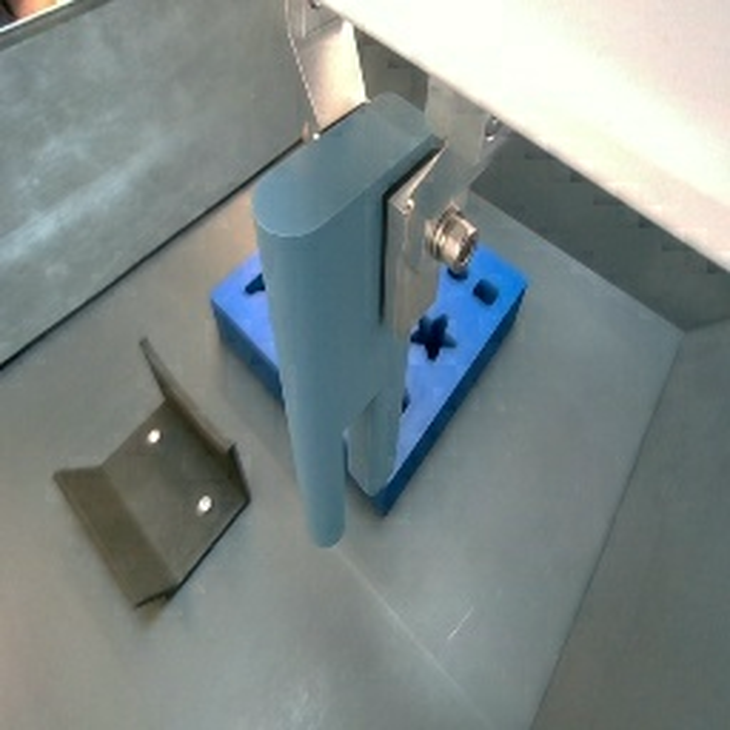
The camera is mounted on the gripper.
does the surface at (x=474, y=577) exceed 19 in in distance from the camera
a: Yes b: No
b
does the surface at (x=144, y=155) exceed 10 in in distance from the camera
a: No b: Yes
b
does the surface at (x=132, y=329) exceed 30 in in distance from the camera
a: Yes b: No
b
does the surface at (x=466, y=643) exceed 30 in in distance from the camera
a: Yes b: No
b
